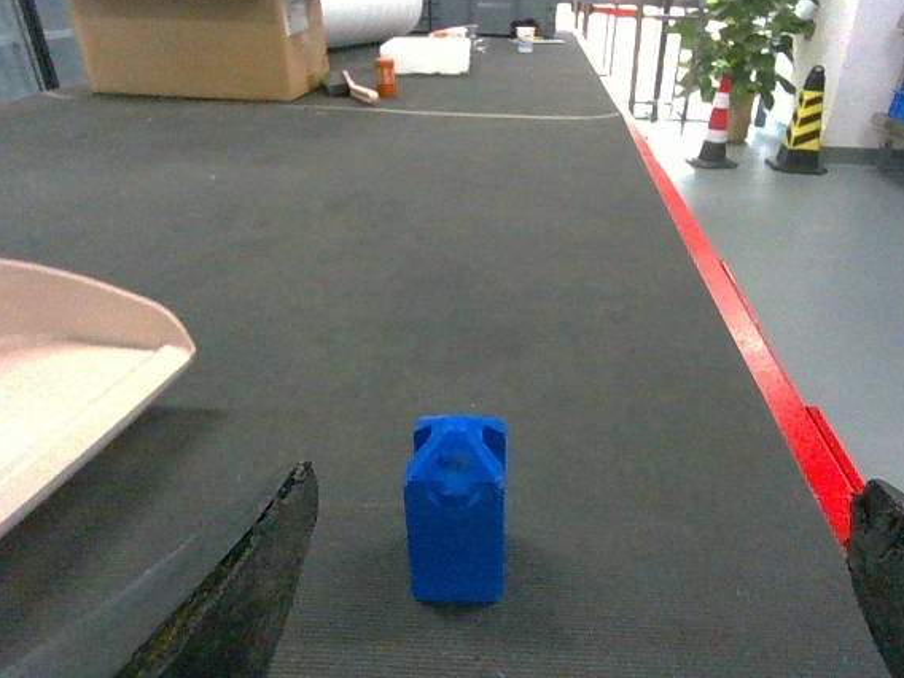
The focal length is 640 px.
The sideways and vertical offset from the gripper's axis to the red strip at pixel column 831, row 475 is 7 in right and 9 in down.
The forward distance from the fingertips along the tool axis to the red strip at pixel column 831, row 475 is 9 in.
